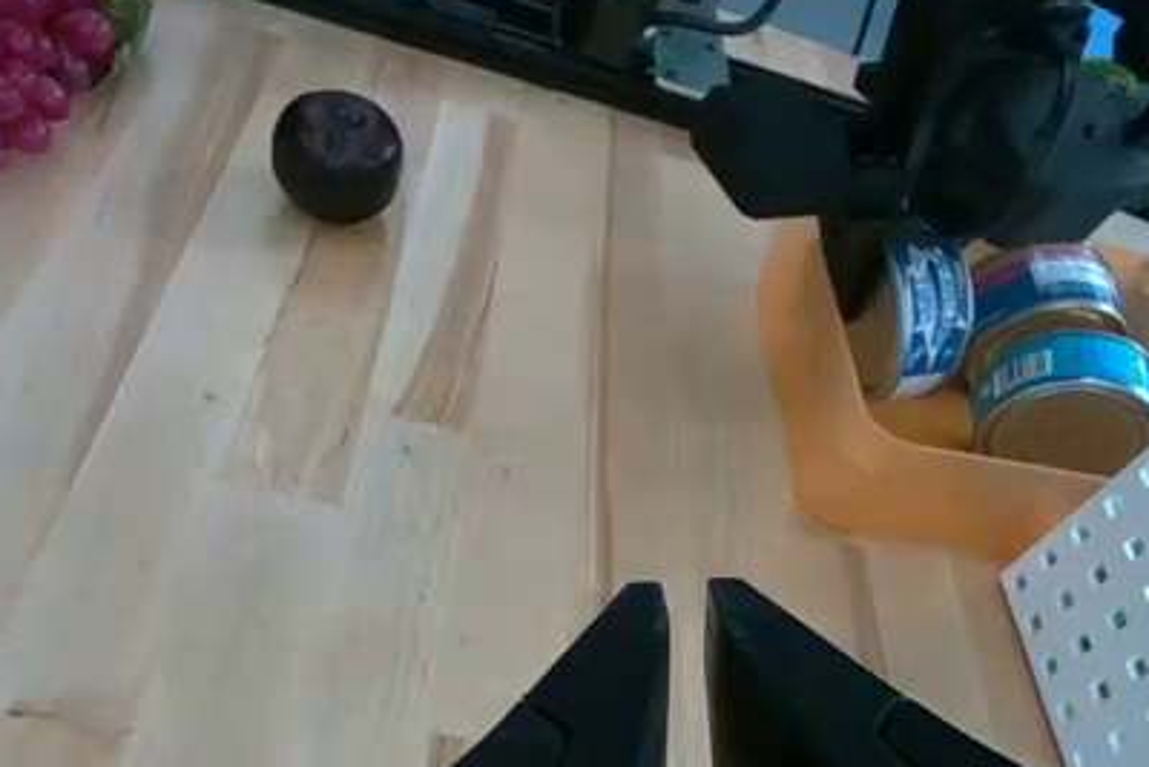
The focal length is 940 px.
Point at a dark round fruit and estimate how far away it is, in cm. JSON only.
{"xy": [337, 145], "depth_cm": 39.8}
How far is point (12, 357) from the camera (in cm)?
33.4
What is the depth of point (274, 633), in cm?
30.3
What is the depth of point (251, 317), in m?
0.380
